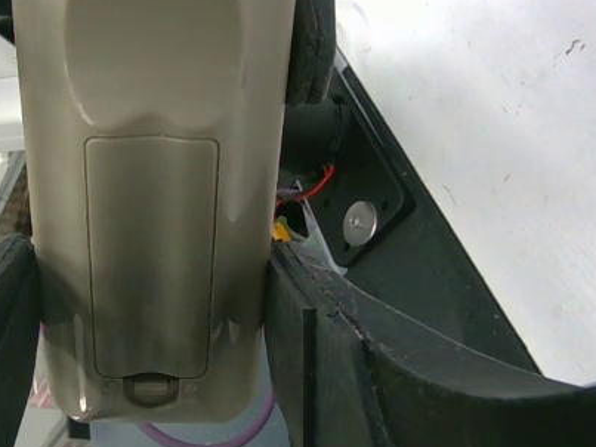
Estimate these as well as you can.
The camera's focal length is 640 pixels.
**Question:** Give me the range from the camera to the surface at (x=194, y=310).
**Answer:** about 13.0 centimetres

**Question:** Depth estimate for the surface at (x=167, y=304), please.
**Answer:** about 12.8 centimetres

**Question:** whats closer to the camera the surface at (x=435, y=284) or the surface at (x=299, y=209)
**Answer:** the surface at (x=435, y=284)

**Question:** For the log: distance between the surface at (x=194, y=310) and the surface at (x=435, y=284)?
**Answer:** about 27.7 centimetres

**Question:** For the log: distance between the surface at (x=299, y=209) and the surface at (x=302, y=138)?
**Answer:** about 6.9 centimetres

